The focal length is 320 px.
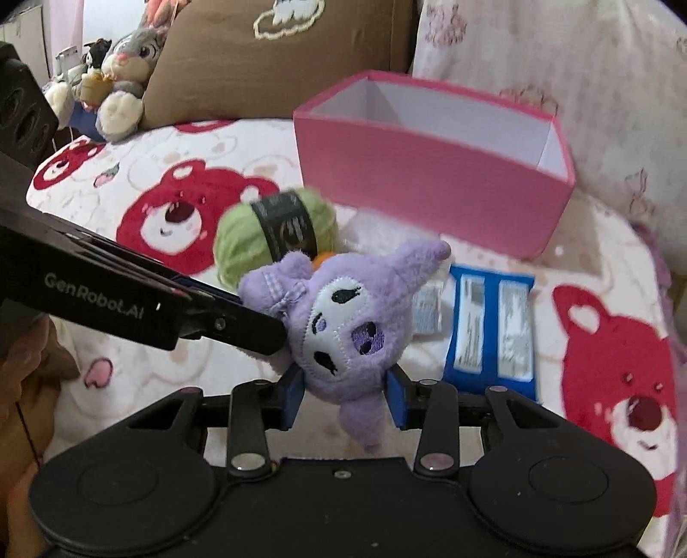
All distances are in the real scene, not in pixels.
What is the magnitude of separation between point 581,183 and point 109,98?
3.138 feet

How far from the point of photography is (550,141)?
0.313 metres

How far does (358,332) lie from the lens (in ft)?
0.401

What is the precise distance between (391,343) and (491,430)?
5.8cm

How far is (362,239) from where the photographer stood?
0.297 m

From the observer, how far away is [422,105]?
1.292 ft

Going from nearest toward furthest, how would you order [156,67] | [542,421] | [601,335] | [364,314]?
[542,421], [364,314], [601,335], [156,67]

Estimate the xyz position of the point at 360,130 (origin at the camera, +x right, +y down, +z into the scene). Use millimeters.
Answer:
(19, -151, 266)

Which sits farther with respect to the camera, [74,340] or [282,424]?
[74,340]

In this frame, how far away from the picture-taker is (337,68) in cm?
41.0

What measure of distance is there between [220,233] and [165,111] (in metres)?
0.561

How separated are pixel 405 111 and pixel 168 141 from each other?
0.461 m

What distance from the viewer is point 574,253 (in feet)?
0.963

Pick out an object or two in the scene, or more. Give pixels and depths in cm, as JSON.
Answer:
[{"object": "bed", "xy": [142, 378], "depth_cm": 22.9}, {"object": "purple plush toy", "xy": [343, 317], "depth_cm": 12.3}, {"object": "blue wipes pack", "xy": [490, 335], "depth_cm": 22.8}, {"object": "pink box", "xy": [429, 189], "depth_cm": 28.8}, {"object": "green yarn ball", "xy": [241, 244], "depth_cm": 24.7}]

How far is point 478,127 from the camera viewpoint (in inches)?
15.14

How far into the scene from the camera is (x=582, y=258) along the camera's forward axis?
28.8 cm

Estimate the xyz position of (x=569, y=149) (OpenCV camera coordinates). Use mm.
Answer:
(326, -209, 333)

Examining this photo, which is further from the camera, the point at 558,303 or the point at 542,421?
the point at 558,303
